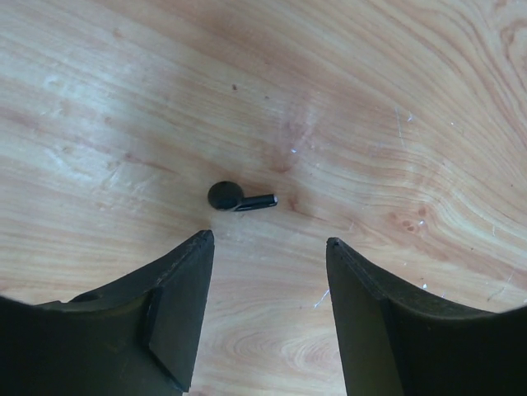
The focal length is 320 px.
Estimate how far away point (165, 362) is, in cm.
8.7
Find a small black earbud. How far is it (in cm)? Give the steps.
Pixel: (226, 194)
Edges: (208, 194), (276, 198)
Apparent size = √((276 - 208)² + (198 - 194)²) = 68 px
Actual size ≈ 3.2 cm
Distance = focal length · actual size / apparent size = 320 · 3.2 / 68 = 15.1 cm
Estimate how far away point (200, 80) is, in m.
0.125
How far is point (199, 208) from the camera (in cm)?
14.8
